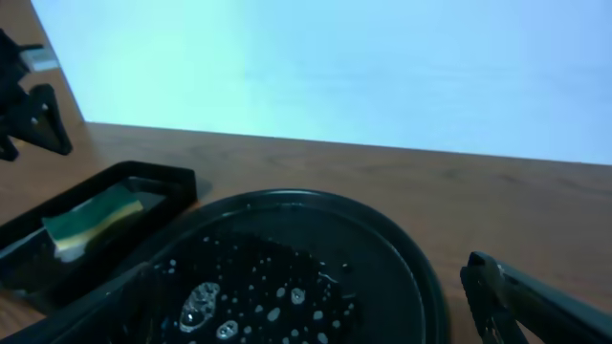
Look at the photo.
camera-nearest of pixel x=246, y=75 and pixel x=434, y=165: Pixel x=434, y=165
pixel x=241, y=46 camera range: 63.2 cm
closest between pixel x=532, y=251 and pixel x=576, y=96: Pixel x=532, y=251
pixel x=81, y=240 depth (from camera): 41.8 cm
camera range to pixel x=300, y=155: 62.4 cm
